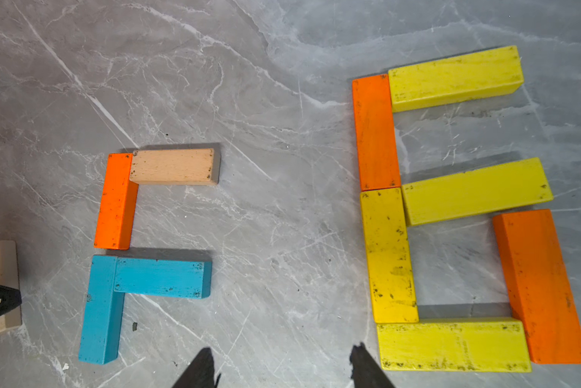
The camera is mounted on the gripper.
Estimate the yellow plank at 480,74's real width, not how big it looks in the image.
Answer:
approx. 0.032 meters
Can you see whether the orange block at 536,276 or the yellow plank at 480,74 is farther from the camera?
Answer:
the yellow plank
